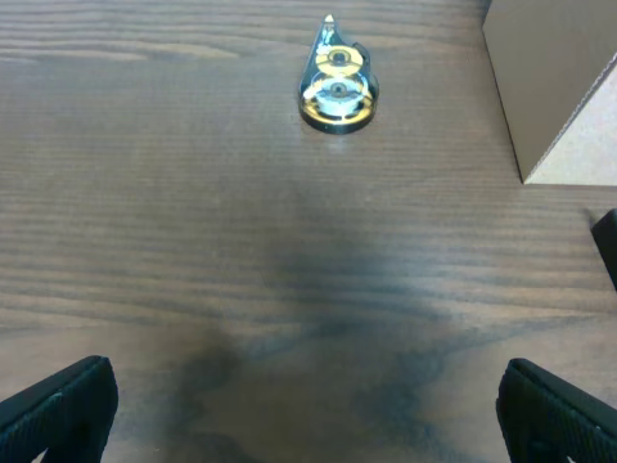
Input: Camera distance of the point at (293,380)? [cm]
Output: Somewhere near 17.6 centimeters.
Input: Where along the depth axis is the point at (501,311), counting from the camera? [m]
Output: 0.190 meters, roughly.
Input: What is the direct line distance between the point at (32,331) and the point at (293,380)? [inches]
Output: Roughly 4.7 inches in a straight line.
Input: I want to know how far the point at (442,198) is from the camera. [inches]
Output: Roughly 8.7 inches from the viewpoint.
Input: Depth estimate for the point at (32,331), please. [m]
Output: It's about 0.186 meters away.
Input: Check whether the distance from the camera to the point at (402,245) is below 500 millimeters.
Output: yes
